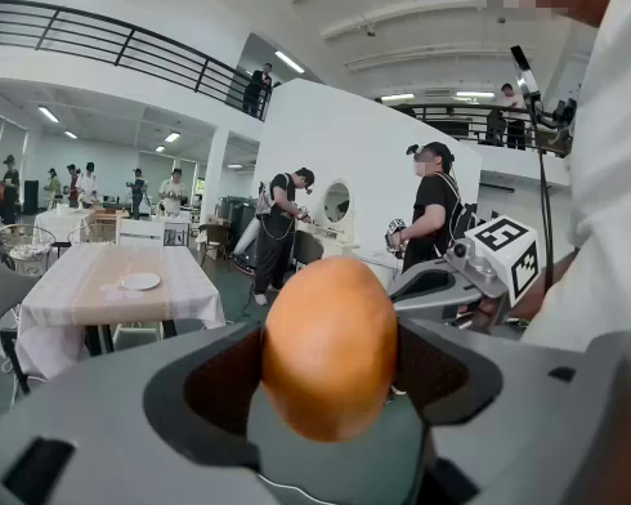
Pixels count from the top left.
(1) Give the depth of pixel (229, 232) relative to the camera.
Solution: Approximately 286.6cm
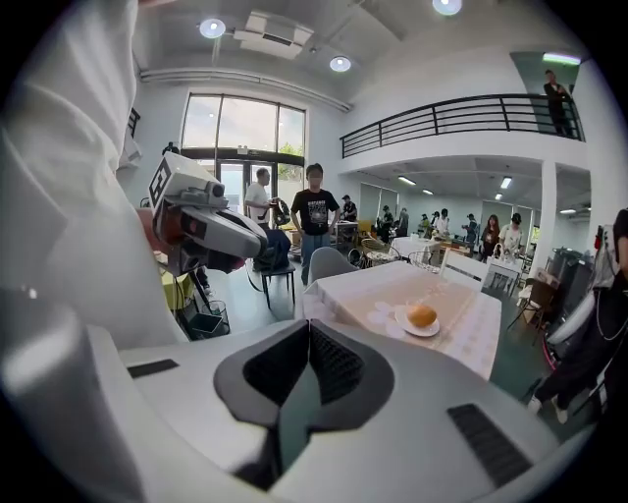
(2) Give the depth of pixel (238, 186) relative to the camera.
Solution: Approximately 316.0cm
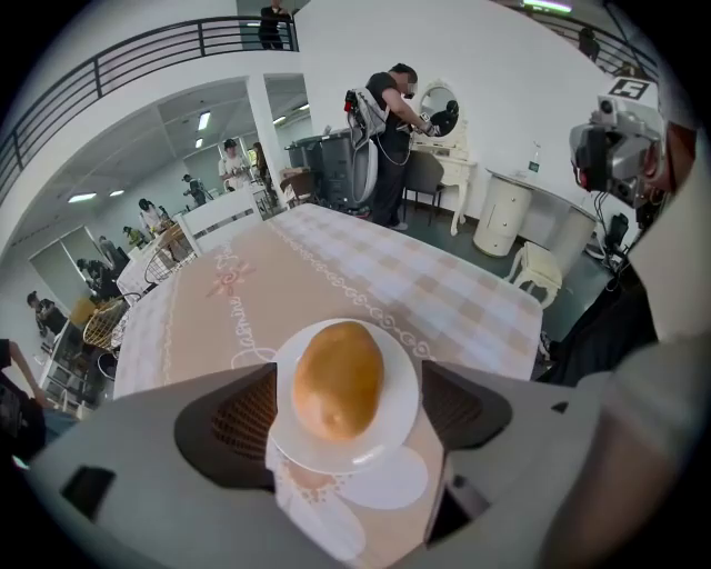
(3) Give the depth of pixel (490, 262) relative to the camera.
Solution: Approximately 122.9cm
